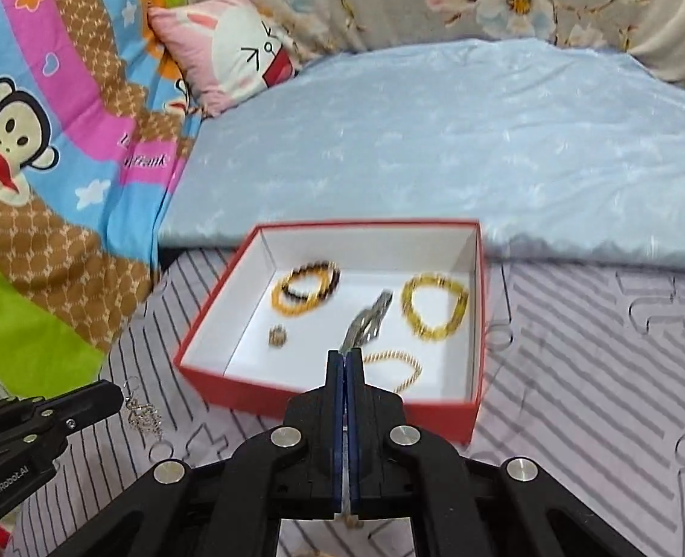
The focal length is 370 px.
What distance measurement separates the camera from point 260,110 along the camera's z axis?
77.3 centimetres

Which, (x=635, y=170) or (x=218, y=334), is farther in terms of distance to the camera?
(x=635, y=170)

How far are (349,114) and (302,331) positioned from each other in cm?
46.0

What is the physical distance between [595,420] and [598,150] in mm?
402

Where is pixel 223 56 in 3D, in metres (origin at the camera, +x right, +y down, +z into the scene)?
(-0.298, -0.548, 0.776)

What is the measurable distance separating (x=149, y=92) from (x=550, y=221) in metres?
0.80

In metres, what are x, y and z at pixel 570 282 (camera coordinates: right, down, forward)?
(0.225, 0.005, 0.321)

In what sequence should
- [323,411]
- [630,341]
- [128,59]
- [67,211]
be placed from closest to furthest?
[323,411] → [630,341] → [67,211] → [128,59]

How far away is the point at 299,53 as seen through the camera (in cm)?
99.6

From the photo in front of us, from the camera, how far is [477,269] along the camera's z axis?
305 mm

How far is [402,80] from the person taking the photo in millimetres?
757

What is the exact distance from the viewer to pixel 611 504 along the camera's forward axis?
6.80 inches

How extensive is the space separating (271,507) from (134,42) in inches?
36.85

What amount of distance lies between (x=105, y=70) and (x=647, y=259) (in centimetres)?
91.7

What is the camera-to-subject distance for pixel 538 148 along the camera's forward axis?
45.1 centimetres

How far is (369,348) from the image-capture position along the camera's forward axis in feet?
1.06

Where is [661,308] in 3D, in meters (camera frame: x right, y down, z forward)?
(0.312, 0.031, 0.268)

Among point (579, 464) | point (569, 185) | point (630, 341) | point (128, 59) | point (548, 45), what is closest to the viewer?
point (579, 464)

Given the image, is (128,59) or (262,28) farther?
(262,28)

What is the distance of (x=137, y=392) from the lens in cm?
33.1

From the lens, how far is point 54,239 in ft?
1.35

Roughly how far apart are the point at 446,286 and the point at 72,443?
1.392 ft

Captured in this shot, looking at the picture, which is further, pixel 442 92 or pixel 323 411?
pixel 442 92
